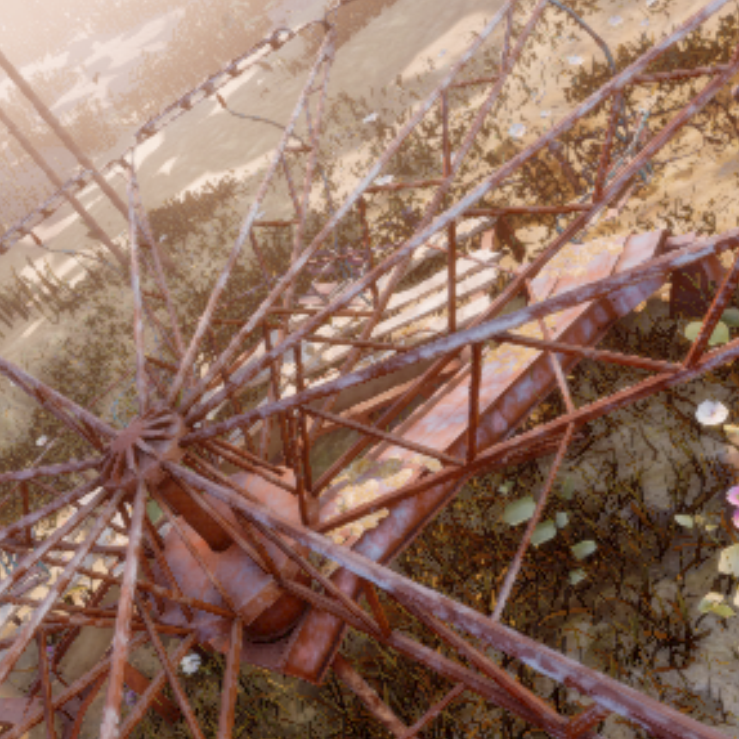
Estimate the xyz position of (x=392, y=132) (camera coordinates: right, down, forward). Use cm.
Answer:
(34, -434, 1501)

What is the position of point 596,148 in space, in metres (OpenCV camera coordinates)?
(2.78, -2.90, 11.19)

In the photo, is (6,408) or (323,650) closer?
(323,650)

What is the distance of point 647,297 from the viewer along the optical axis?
801 cm

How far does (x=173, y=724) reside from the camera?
8.19m

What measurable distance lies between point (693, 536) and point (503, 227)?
4653 mm

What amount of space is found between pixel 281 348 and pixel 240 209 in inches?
476

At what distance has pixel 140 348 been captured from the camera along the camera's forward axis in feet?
17.3

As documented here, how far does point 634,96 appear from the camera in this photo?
1203cm

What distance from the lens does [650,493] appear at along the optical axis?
7073 mm

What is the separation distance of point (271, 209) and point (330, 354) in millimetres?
6348

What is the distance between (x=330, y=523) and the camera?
14.4 feet

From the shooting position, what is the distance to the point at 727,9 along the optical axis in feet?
41.2

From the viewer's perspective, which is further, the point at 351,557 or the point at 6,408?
the point at 6,408

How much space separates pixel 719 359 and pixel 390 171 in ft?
35.2

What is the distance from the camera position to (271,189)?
52.2 ft

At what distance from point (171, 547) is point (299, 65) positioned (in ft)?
62.5

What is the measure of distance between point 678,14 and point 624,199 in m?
7.28

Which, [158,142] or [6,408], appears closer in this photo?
[6,408]

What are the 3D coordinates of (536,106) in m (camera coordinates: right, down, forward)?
(2.46, -4.11, 13.20)

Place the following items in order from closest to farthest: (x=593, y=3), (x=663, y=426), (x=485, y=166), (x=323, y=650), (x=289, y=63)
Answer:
(x=323, y=650) < (x=663, y=426) < (x=485, y=166) < (x=593, y=3) < (x=289, y=63)

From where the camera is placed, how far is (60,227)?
24050mm

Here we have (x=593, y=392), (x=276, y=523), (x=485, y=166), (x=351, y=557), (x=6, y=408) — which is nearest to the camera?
(x=351, y=557)
